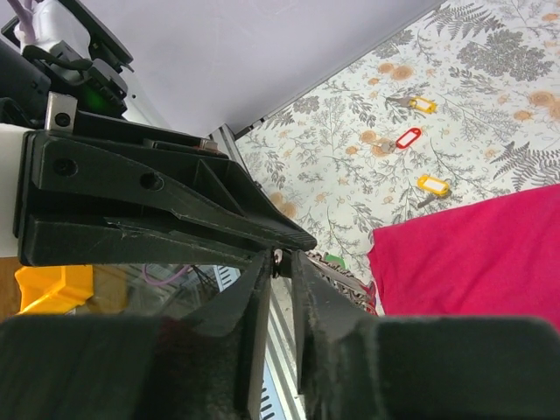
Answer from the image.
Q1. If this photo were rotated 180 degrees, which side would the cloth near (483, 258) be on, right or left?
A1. Left

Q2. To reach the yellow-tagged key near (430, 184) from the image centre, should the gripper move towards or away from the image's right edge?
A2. Towards

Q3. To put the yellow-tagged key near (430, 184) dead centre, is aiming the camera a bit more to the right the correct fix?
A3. Yes

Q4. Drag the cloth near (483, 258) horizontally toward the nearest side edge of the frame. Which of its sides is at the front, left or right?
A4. Right

